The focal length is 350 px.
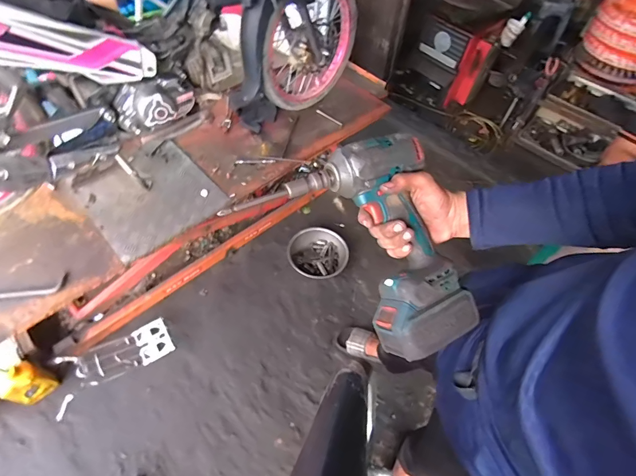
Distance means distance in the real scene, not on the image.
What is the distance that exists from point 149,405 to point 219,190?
0.792 m

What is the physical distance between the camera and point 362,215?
16.78 inches

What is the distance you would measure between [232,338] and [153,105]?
869 millimetres

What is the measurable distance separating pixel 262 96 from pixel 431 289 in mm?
1296

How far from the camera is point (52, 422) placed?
3.868ft

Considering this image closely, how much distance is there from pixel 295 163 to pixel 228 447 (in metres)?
1.045

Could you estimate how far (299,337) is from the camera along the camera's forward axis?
139.8 centimetres

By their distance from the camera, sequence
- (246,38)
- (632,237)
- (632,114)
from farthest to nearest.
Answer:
1. (632,114)
2. (246,38)
3. (632,237)

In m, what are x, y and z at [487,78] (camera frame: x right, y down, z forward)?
(1.135, -1.067, 2.344)

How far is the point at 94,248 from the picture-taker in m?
1.062

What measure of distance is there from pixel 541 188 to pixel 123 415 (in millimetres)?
1387

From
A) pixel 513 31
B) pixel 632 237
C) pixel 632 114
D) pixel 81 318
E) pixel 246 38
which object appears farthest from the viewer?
pixel 513 31

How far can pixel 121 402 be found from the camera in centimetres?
122.1

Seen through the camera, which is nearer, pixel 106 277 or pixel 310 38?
pixel 106 277

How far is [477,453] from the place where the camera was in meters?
0.438

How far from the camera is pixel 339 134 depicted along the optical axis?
59.79 inches

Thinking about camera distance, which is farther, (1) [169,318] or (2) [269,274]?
(2) [269,274]

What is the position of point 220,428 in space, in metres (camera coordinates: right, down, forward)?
(-0.339, 0.662, 1.216)

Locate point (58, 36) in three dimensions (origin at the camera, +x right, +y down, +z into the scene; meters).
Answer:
(-0.583, -0.453, 0.788)

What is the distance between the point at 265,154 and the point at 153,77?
0.492 m

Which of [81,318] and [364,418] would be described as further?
[81,318]

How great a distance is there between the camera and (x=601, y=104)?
2031 mm

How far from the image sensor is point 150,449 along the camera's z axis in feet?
3.807
